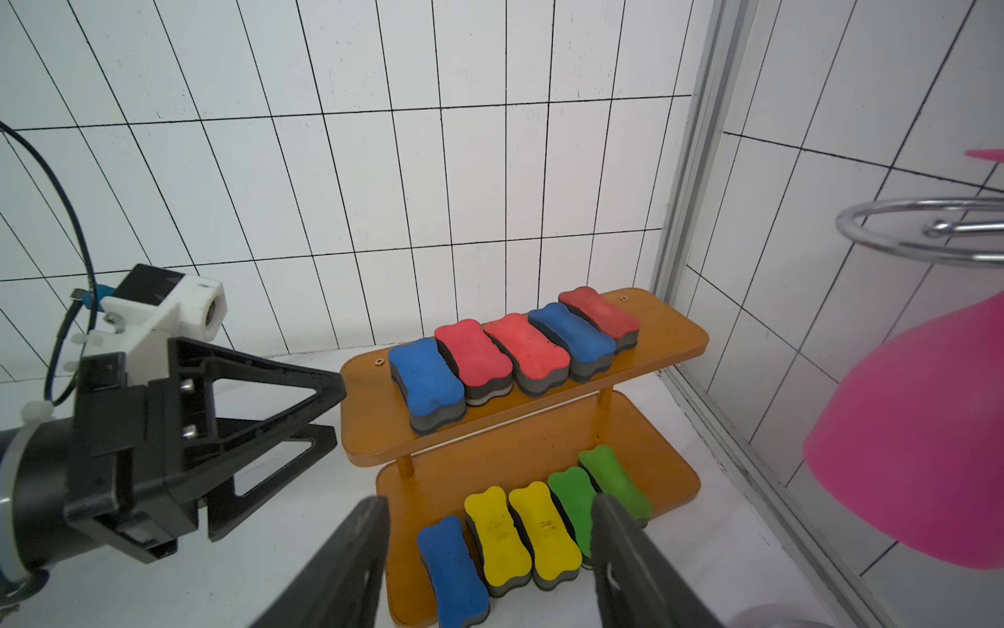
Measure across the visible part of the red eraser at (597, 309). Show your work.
Physical size ~ 6.6 cm
Edge pixels: (569, 291), (631, 332)
Size in the image = sqrt((631 - 569)**2 + (332 - 291)**2) = 74 px
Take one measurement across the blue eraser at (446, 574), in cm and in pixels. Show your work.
Physical size ~ 3.4 cm
Edge pixels: (430, 579), (475, 567)
Size in the image = sqrt((475 - 430)**2 + (579 - 567)**2) = 47 px
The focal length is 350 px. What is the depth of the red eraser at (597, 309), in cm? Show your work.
Depth = focal length * physical size / size in the image = 350 * 6.6 / 74 = 31.2 cm
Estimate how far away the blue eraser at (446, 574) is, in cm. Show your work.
Depth = focal length * physical size / size in the image = 350 * 3.4 / 47 = 25.3 cm
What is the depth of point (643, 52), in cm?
40.4
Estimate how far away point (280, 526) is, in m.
0.325
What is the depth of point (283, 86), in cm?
38.8
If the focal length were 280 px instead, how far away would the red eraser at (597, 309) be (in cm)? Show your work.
Depth = focal length * physical size / size in the image = 280 * 6.6 / 74 = 25.0 cm
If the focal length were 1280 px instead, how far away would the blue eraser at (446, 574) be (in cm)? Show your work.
Depth = focal length * physical size / size in the image = 1280 * 3.4 / 47 = 92.6 cm
